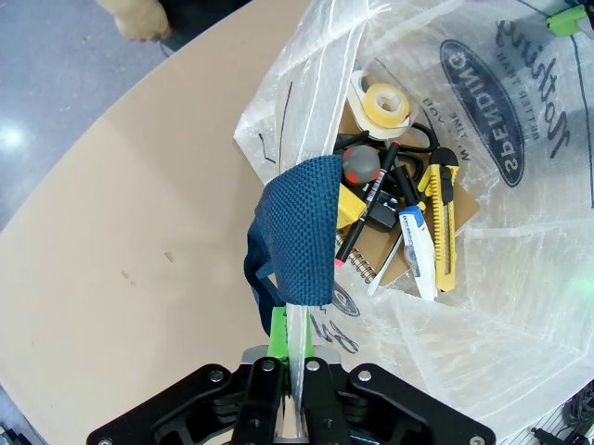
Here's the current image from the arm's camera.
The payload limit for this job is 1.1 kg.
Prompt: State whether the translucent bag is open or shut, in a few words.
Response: It is open.

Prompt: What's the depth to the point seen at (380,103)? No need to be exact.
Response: Roughly 10 in.

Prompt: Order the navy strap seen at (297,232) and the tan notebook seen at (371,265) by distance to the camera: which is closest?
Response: The navy strap.

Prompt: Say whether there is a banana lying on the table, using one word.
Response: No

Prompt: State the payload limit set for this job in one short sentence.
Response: The payload limit is 1.1 kg.

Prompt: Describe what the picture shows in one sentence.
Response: A robot gripper holds the edge of a translucent bag containing stationery and tools, with a blue woven item draped over the bag's edge, on a beige table.

